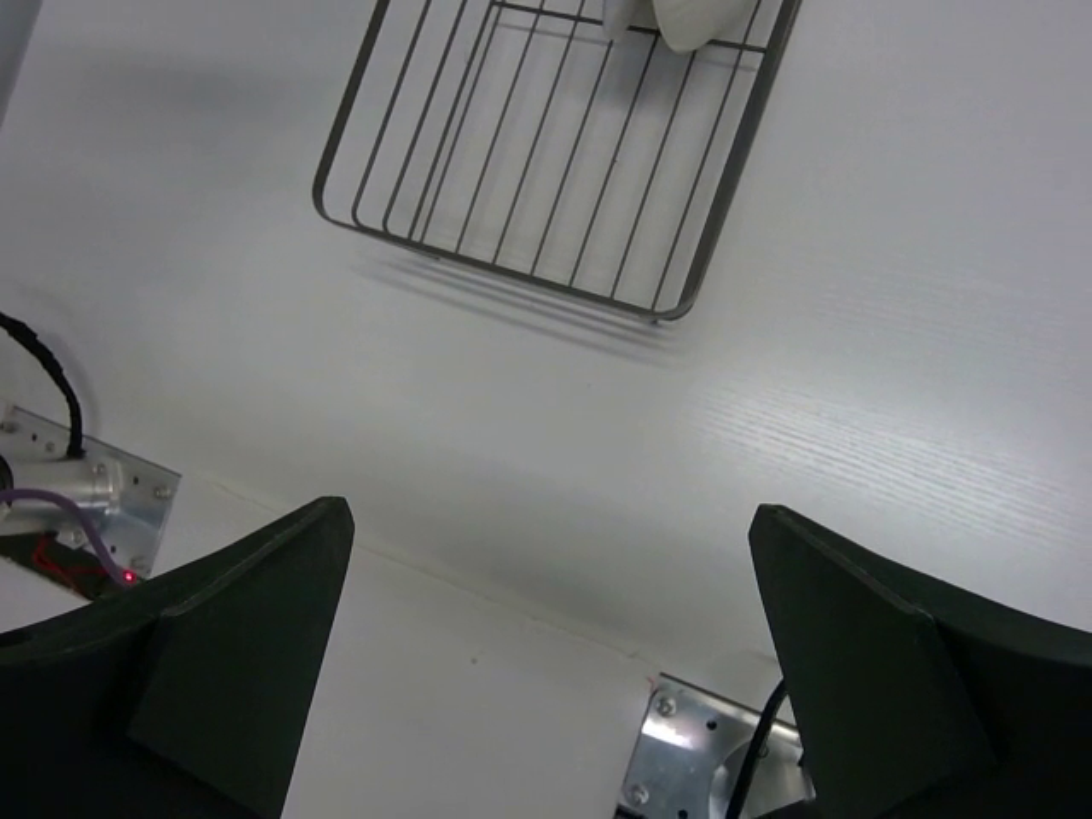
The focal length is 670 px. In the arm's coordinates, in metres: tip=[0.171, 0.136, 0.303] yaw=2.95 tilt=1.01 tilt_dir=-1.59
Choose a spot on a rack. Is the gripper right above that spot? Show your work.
Rack: at (524, 149)
Going straight down, the gripper lands at: (678, 507)
Gap right in the picture ≈ -0.102 m
Gap up in the picture ≈ 0.265 m
Picture right, in the arm's axes = (cos(yaw), sin(yaw)) = (cos(2.95), sin(2.95)) = (-0.982, 0.190)
Picture up, in the arm's axes = (-sin(yaw), cos(yaw)) = (-0.190, -0.982)
Move = gap right × picture right + gap up × picture up = -0.102 × (-0.982, 0.190) + 0.265 × (-0.190, -0.982) = (0.050, -0.280) m
Target = tip + move = (0.171, 0.136) + (0.050, -0.280) = (0.221, -0.144) m
Length of the move = √(0.050² + (-0.280)²) = 0.284 m
Lined up (within 0.02 m)? 0.284 ≥ 0.02, so no
